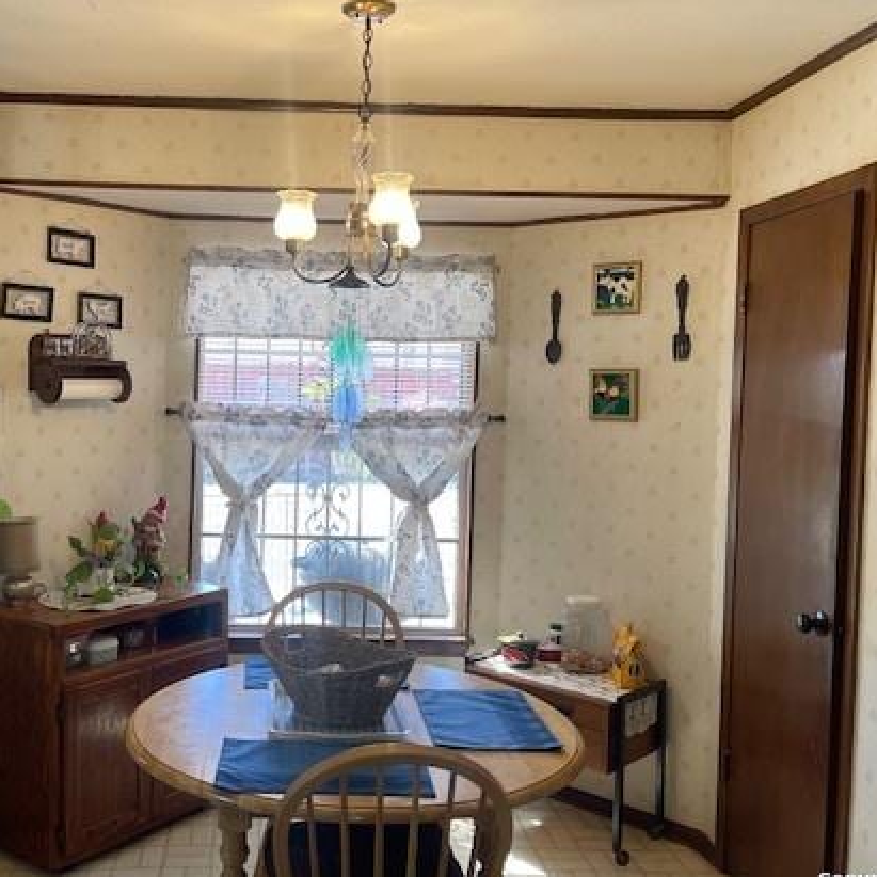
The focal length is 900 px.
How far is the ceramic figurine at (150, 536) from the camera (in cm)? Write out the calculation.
Edges: (158, 497), (152, 587)
Actual size ≈ 35.6 cm
Size in pixels = √((158 − 152)² + (587 − 497)²) = 90 px
Distance = focal length × actual size ÷ size in pixels = 900 × 35.6 ÷ 90 = 356.0 cm
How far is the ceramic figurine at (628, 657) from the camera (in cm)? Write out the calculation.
Edges: (623, 624), (631, 689)
Actual size ≈ 24.3 cm
Size in pixels = √((631 − 623)² + (689 − 624)²) = 65 px
Distance = focal length × actual size ÷ size in pixels = 900 × 24.3 ÷ 65 = 336.5 cm
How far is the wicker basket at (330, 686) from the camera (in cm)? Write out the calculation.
Edges: (268, 659), (415, 659)
Actual size ≈ 35.8 cm
Size in pixels = 415 − 268 = 147 px
Distance = focal length × actual size ÷ size in pixels = 900 × 35.8 ÷ 147 = 219.2 cm
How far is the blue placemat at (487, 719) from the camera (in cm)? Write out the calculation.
Edges: (414, 691), (560, 747)
Actual size ≈ 41.1 cm
Size in pixels = √((560 − 414)² + (747 − 691)²) = 156 px
Distance = focal length × actual size ÷ size in pixels = 900 × 41.1 ÷ 156 = 237.1 cm
